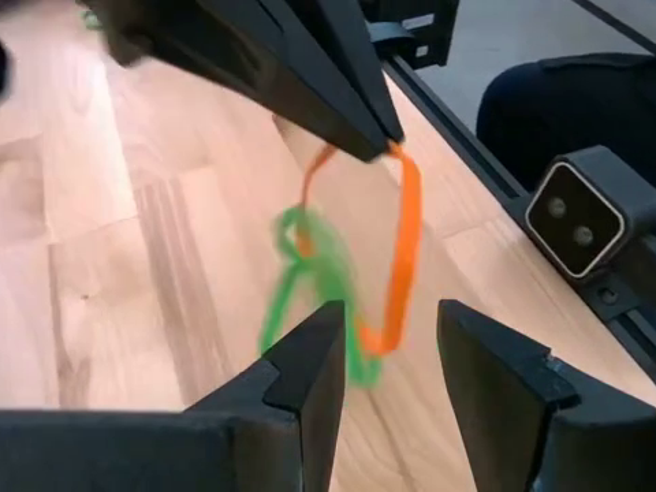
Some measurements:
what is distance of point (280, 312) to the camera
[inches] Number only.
8.2
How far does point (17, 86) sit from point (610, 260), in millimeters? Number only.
390
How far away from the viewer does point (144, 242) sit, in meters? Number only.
0.237
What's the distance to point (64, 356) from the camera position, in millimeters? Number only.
201
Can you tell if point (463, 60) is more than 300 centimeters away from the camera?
No.
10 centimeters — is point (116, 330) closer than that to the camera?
No.
